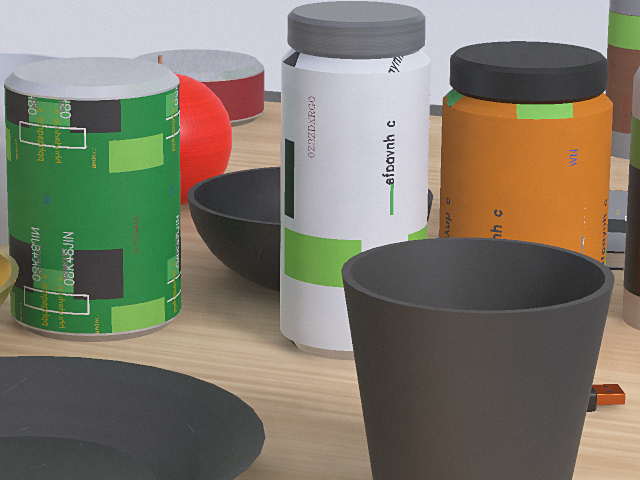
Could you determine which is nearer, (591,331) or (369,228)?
(591,331)

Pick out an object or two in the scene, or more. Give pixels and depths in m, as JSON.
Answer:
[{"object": "jar", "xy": [527, 145], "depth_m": 0.901}]

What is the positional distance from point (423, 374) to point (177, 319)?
0.281m

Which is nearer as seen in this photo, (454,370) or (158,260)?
(454,370)

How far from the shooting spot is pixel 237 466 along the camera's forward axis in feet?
2.434

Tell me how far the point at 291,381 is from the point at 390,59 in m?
0.135

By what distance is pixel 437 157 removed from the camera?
1277 millimetres

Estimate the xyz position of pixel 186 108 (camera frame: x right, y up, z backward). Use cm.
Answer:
(-6.8, 6.7, -113.0)

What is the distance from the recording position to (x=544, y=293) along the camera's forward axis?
77.1 centimetres

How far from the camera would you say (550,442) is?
2.369ft

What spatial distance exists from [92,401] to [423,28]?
0.206 m

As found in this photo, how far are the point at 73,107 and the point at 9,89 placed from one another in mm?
35

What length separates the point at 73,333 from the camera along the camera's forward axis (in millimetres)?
935

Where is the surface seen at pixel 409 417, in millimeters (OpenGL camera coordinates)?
(29, -57, -718)

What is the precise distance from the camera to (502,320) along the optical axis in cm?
69.6

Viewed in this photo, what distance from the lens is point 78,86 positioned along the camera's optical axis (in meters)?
0.911

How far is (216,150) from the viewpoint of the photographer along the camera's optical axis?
113.9 cm
